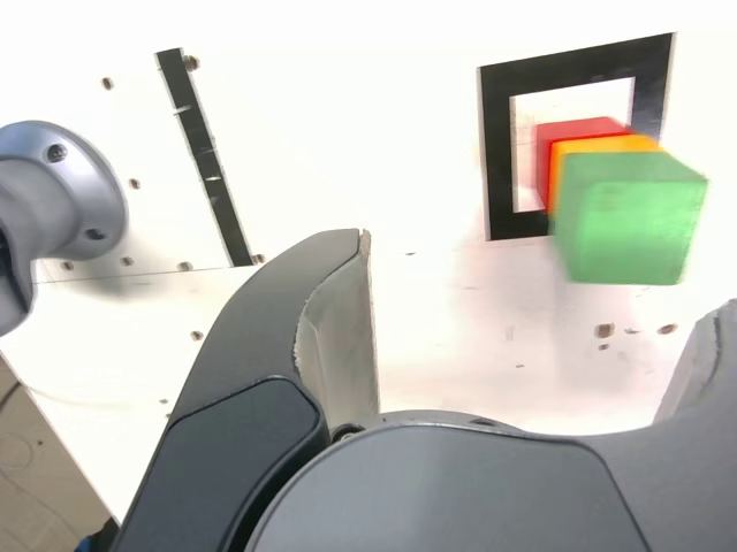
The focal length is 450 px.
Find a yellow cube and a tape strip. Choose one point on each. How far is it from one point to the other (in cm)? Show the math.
Yellow cube: at (599, 146), depth: about 20.0 cm
Tape strip: at (206, 155), depth: about 30.3 cm
Gap in the image plane: about 21.4 cm
Depth gap = 30.3 - 20.0 = 10.3 cm
Distance = sqrt(gap in the image plane^2 + depth gap^2) = sqrt(21.4^2 + 10.3^2) = 23.7 cm
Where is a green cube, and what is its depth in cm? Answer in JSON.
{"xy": [627, 217], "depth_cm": 15.6}
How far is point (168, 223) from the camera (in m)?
0.335
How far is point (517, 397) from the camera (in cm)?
35.6
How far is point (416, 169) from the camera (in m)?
0.283
